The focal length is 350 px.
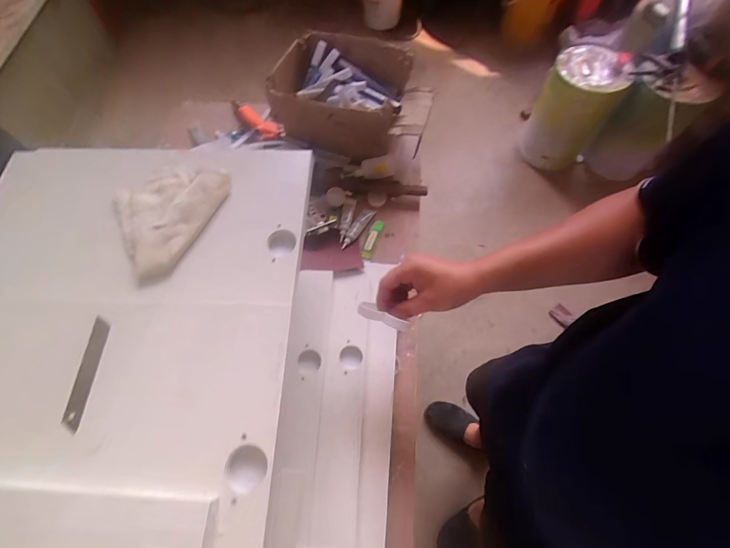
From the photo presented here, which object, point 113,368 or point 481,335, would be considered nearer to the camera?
point 113,368

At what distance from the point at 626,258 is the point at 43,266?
0.686m

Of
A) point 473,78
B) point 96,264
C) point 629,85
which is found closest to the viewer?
point 96,264

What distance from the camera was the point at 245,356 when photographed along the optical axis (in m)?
0.347

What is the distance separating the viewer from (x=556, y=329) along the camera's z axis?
1409mm

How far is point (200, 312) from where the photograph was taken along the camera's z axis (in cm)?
35.9

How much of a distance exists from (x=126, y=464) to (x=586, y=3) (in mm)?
2815

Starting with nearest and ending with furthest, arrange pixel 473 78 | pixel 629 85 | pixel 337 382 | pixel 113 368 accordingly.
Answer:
pixel 113 368, pixel 337 382, pixel 629 85, pixel 473 78

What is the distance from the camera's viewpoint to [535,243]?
1.399ft

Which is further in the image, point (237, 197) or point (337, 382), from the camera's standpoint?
point (337, 382)

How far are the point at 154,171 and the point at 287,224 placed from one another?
0.204m

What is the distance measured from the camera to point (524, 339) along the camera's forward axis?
1.410m

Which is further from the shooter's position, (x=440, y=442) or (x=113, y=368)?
(x=440, y=442)

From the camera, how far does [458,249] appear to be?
1.601 m

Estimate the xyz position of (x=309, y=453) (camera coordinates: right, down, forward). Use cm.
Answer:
(-7.3, 23.6, 46.6)

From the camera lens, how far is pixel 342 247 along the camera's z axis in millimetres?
665

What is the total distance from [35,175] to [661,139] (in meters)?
2.095

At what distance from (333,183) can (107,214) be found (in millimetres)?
415

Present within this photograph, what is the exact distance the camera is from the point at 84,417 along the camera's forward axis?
0.324 metres

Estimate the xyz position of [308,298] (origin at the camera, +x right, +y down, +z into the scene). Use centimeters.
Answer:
(-8.8, 3.9, 55.8)

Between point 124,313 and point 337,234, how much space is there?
38.7cm

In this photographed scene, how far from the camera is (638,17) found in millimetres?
1489

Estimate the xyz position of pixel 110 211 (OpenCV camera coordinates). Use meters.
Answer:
(-0.325, -0.080, 0.452)
